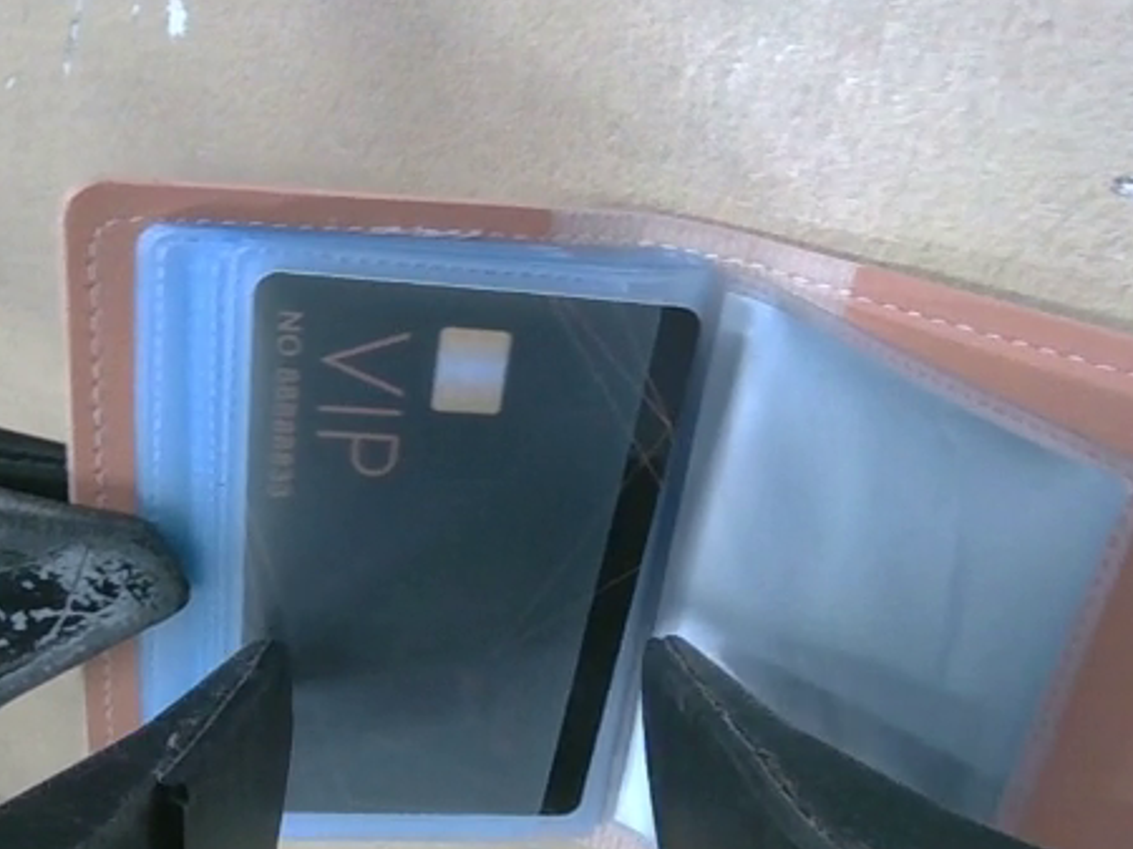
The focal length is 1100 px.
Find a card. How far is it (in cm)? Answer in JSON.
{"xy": [467, 409], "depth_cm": 13.4}
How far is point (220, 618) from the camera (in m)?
0.146
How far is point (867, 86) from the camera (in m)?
0.128
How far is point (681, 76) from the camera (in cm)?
14.1
